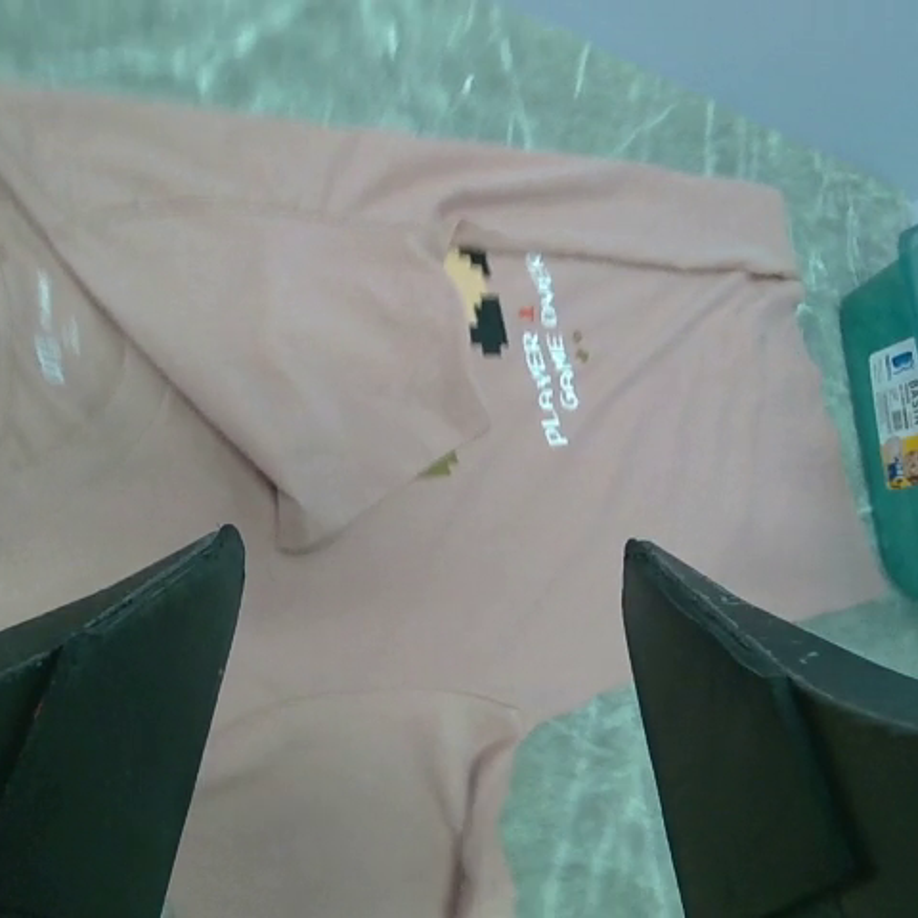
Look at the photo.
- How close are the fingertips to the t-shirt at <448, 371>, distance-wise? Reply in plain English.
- I'd put it at 0.313 metres.
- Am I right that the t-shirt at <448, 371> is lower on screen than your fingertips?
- No.
